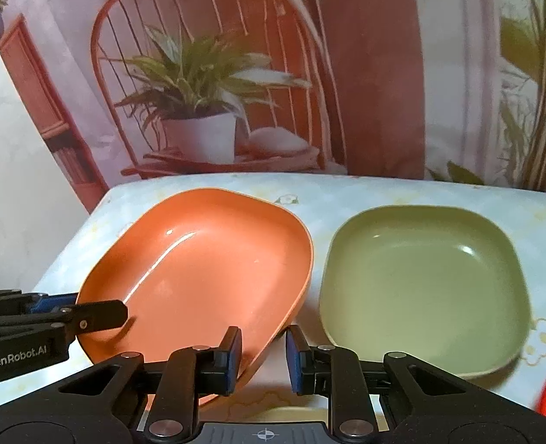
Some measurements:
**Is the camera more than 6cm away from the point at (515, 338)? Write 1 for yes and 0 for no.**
1

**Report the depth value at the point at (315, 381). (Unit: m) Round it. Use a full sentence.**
Looking through the camera, the point at (315, 381) is about 0.09m away.

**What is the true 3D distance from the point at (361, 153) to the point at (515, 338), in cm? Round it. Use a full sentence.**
The actual distance between the point at (361, 153) and the point at (515, 338) is close to 33cm.

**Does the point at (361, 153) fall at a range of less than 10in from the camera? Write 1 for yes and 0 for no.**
0

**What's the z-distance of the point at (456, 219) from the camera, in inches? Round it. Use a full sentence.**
From where the picture was taken, the point at (456, 219) is about 9in away.

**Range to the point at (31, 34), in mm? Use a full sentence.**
The estimated depth of the point at (31, 34) from the camera is 437mm.

